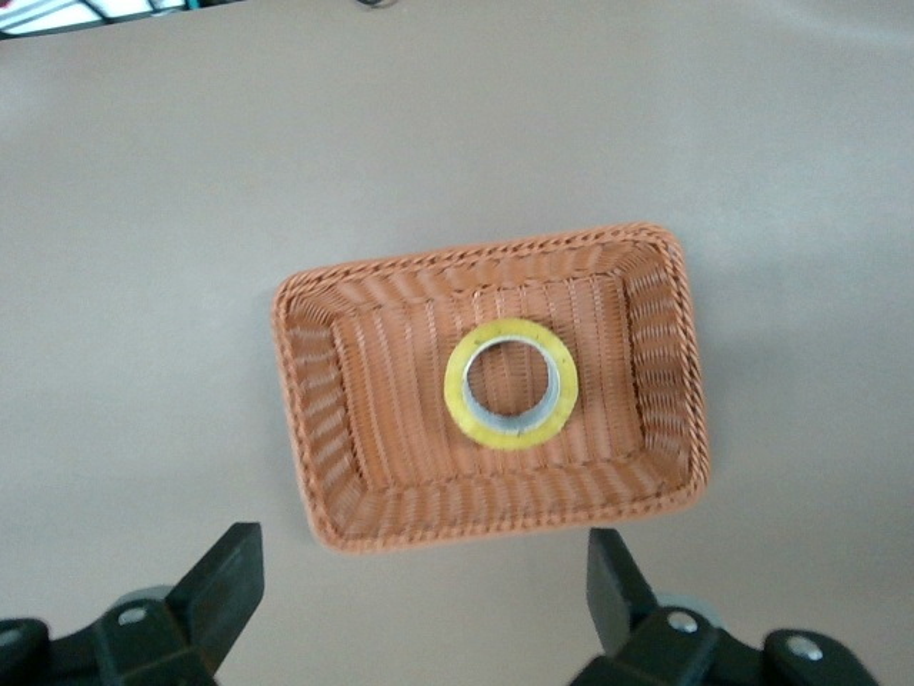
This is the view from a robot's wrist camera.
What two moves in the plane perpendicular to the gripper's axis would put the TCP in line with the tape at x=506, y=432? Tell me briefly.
You'd move 0.049 m right and 0.037 m down.

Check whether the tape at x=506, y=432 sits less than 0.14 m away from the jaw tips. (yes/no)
no

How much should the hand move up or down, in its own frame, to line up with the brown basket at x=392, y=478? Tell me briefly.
Shift 0.093 m down.

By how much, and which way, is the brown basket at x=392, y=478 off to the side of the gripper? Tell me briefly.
About 0.057 m left, I think.

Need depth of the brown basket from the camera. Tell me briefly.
It's roughly 0.532 m from the lens.

